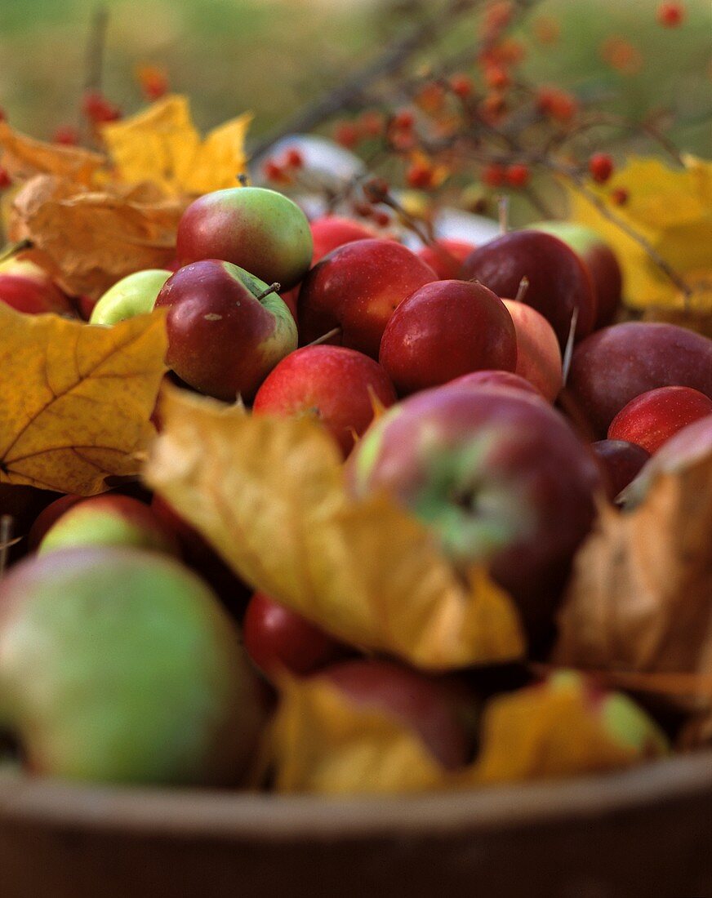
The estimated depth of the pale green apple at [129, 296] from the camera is 61.8 cm.
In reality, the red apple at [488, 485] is 7.1 cm wide.
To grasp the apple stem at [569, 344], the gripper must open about 0.3 cm.
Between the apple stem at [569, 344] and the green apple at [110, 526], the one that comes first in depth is the green apple.
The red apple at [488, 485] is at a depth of 45.0 cm.
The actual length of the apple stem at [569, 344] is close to 3.5 cm.
